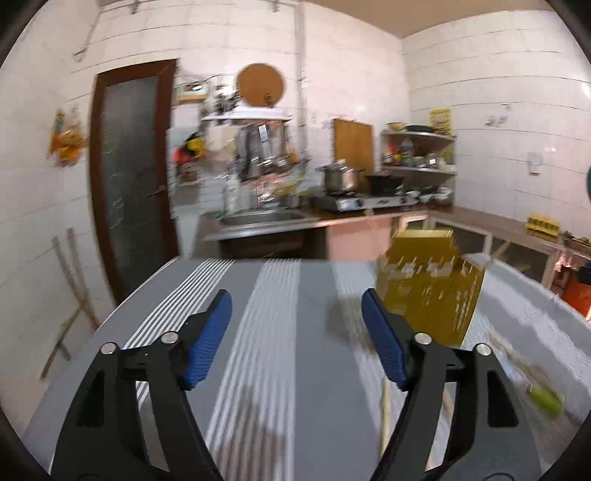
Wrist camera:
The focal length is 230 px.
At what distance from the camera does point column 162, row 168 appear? approximately 48.9 inches
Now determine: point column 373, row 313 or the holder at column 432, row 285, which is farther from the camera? the holder at column 432, row 285
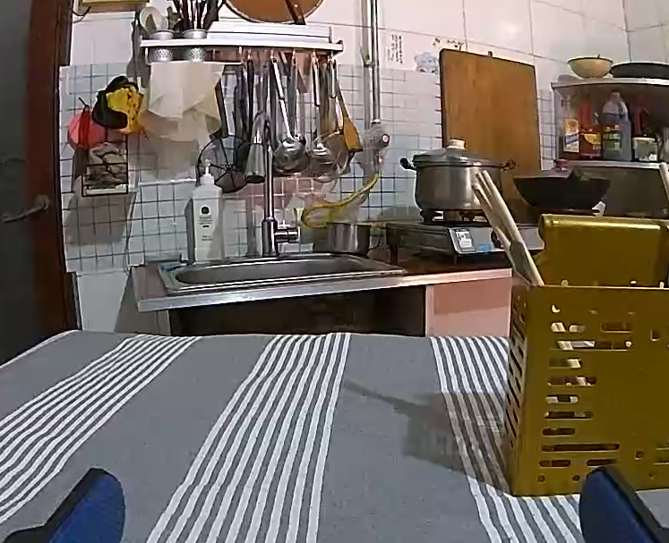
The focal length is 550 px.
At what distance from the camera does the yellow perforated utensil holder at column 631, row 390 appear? approximately 11.0 inches
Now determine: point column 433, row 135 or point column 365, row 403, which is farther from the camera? point column 433, row 135
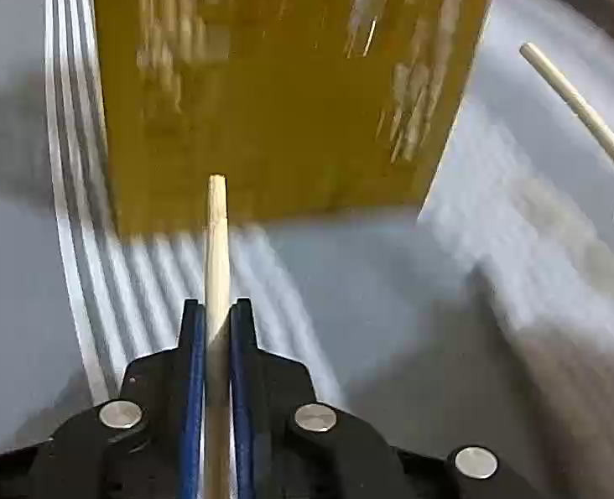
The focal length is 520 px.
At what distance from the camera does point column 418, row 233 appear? approximately 9.8 inches
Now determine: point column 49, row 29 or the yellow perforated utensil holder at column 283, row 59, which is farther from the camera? point column 49, row 29
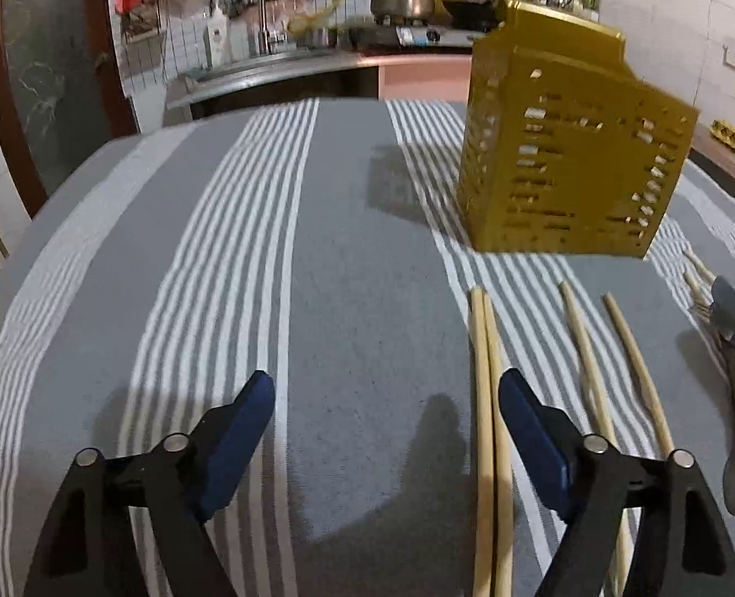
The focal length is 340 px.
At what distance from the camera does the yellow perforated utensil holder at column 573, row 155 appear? approximately 6.1 inches
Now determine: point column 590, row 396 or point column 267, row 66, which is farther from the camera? point column 267, row 66
